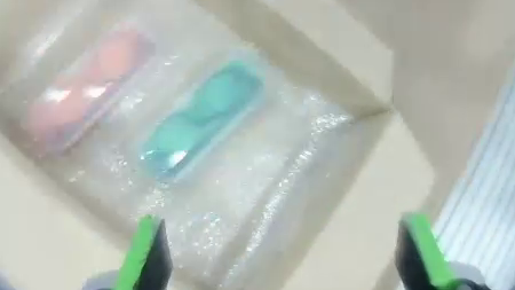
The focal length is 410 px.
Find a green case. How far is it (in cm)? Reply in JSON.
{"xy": [204, 118], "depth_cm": 45.3}
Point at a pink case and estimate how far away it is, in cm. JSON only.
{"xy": [89, 87], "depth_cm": 42.7}
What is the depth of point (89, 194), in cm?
40.7
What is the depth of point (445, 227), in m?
0.664
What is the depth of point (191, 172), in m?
0.440
